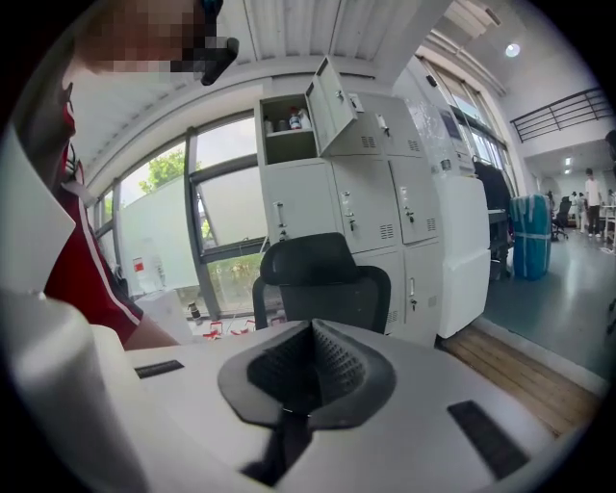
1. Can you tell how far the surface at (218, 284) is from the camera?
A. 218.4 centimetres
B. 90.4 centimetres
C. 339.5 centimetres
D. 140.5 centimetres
D
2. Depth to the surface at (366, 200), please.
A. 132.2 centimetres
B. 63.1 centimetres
B
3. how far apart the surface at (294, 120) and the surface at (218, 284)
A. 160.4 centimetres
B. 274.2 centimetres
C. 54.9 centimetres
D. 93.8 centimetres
A
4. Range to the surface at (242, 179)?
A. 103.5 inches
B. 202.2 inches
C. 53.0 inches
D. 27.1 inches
C
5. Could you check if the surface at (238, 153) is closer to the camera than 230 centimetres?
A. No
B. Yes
B
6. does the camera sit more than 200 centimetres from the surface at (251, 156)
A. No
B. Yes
A
